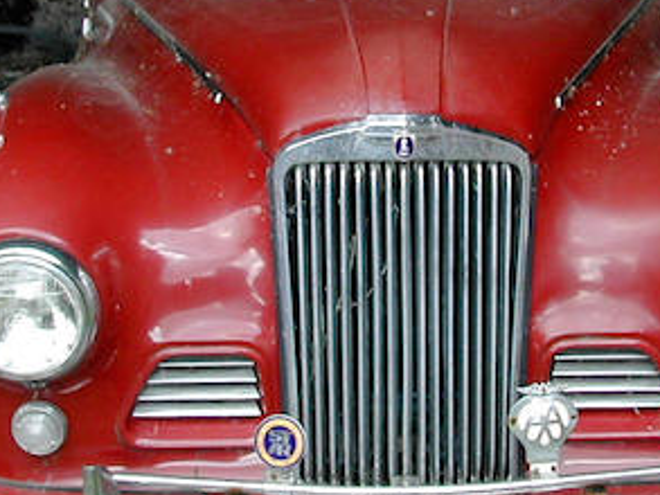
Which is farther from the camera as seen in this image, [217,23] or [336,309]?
[217,23]

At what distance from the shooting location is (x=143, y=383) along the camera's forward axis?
2369 mm

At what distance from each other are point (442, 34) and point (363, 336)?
0.61m

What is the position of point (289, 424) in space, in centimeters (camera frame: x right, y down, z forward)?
(-7, 31, 234)

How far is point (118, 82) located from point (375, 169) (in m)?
0.78

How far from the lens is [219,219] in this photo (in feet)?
7.87

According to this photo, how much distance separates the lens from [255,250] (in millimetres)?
2374

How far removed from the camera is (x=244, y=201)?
241 cm

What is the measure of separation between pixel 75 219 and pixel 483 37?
2.81 feet

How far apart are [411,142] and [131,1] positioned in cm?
116

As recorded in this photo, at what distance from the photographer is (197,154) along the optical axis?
98.2 inches

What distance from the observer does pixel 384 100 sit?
2.36 metres

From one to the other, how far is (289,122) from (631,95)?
0.75 metres

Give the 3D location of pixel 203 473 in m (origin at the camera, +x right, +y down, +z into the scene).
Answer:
(-0.22, 0.40, 2.35)

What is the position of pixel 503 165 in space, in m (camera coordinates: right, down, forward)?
(0.31, -0.15, 2.35)

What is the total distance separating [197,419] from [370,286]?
1.29 feet

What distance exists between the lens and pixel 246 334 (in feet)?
7.72

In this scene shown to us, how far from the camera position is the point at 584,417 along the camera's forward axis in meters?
2.38

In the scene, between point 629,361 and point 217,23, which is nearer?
point 629,361

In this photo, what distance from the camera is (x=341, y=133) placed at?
2.33 m
